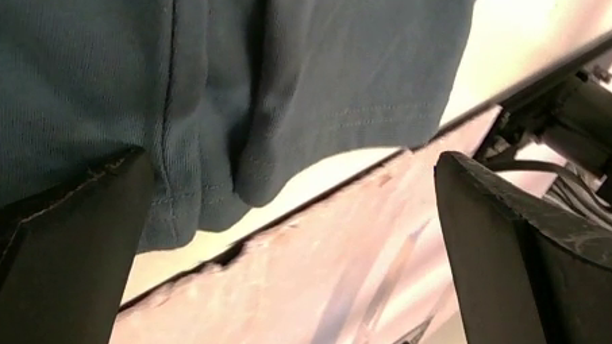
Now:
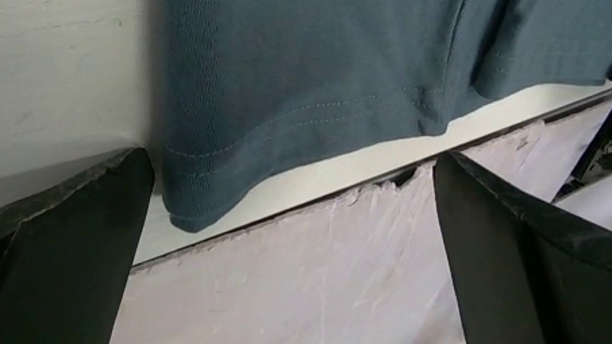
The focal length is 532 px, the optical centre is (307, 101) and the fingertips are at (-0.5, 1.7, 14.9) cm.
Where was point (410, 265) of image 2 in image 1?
[274, 305]
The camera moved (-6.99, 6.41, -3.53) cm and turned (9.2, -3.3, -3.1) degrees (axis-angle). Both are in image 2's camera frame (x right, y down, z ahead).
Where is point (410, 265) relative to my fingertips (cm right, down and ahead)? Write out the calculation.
Same point in image 1: (274, 305)
Lens distortion: small
Without the rotation = (274, 305) rotated by (-9.2, 3.3, 3.1) degrees = (289, 408)
Shift in y = 408 - 265 = 143 px
Pixels from centre = 408 - 101 = 307 px
Depth = (focal length · move down - pixels from centre · move ahead) / shift = (532 · 6.41 - 307 · (-3.53)) / 143 = (3410.12 - (-1083.71)) / 143 = 4493.83 / 143 = 31.4 cm
Right of the camera = (x - centre x) · depth / focal length = (410 - 307) · 31.4 / 532 = 6.1 cm
Down from the camera = (y - centre y) · depth / focal length = (265 - 101) · 31.4 / 532 = 9.7 cm
From the fingertips = (right, down, depth) - fingertips = (6.1, 9.7, 31.4) - (-0.5, 1.7, 14.9) = (6.6, 8.0, 16.5) cm
If I closed now, would that point be between the fingertips? no
